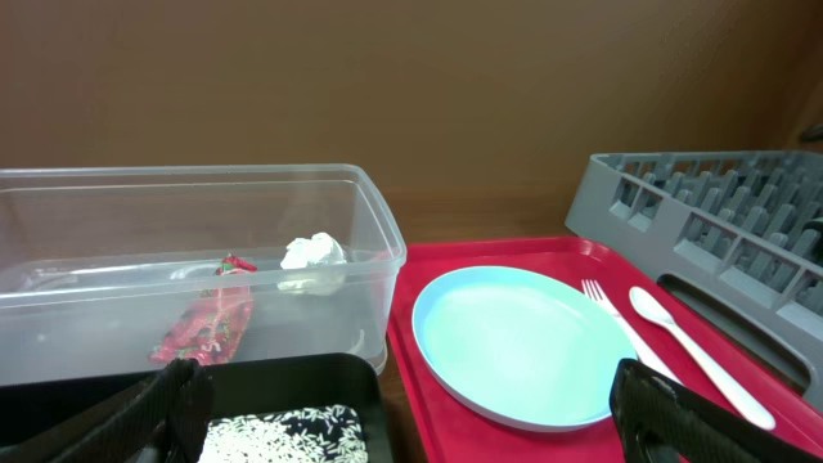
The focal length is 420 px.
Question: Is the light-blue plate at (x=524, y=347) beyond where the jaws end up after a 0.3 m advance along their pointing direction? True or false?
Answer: False

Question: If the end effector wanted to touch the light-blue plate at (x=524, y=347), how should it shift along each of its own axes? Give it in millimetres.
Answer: Move the gripper 95 mm to the right, 171 mm down and 205 mm forward.

